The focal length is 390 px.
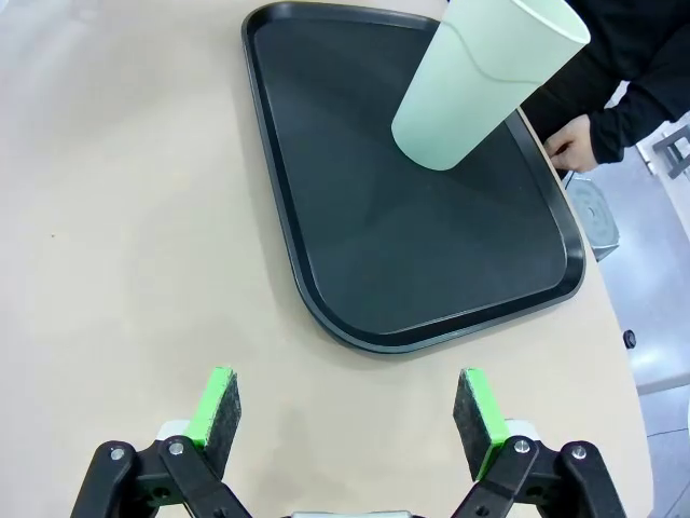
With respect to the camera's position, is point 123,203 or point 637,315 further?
point 637,315

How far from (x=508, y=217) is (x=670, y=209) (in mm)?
2725

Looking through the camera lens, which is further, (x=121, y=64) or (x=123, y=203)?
(x=121, y=64)

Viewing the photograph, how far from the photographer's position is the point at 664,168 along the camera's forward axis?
2196 mm

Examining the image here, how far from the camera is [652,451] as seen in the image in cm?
125.3

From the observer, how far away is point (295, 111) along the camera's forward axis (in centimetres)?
29.1

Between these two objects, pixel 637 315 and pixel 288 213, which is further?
pixel 637 315

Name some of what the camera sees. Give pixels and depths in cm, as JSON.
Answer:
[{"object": "tumbler", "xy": [484, 87], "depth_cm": 21.7}]

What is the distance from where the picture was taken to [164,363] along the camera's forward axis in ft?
0.671

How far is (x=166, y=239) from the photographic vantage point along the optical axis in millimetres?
231

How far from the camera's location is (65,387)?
180 millimetres

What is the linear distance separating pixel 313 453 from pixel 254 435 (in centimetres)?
3.6

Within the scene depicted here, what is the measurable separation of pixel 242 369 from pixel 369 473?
9.9 cm

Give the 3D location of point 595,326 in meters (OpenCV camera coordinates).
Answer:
(0.228, 0.053, 0.303)

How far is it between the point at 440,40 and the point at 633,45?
1.355 feet

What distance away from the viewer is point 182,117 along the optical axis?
0.267 m

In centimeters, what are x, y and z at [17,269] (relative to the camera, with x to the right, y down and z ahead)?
(-21.8, 0.1, 19.2)

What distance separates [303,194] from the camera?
0.264 metres
